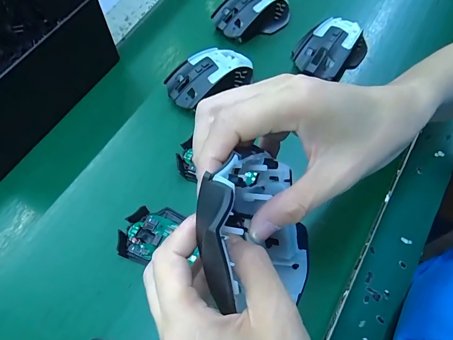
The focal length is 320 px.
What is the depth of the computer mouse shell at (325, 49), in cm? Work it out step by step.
Edge pixels: (292, 52), (367, 52)
Physical size ~ 9.7 cm
Apparent size = 367 - 292 = 75 px
Depth = focal length * physical size / apparent size = 320 * 9.7 / 75 = 41.4 cm
